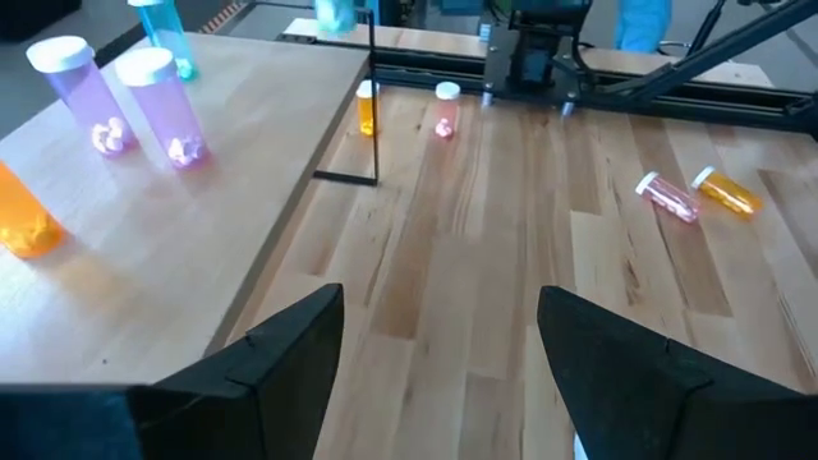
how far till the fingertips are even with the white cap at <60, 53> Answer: 12.8 centimeters
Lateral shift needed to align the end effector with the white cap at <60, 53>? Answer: left 18.8 centimeters
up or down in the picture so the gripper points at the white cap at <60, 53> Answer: up
